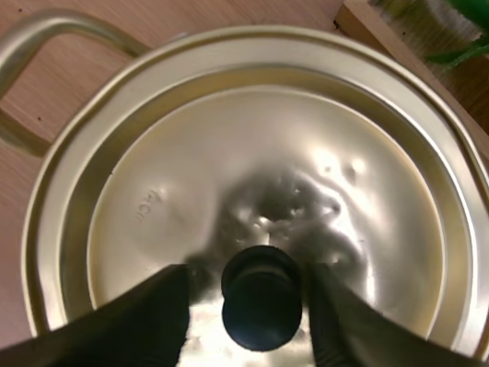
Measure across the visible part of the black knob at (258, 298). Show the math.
Physical size ~ 2.1 cm
Edge pixels: (224, 298), (302, 298)
Size in the image = 302 - 224 = 78 px
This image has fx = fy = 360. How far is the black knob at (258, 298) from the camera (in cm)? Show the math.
Distance = focal length * physical size / size in the image = 360 * 2.1 / 78 = 9.7 cm
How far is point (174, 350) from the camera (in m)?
0.107
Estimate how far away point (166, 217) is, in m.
0.127
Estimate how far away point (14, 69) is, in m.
0.104
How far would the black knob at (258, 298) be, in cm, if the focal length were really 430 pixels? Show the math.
Distance = focal length * physical size / size in the image = 430 * 2.1 / 78 = 11.6 cm
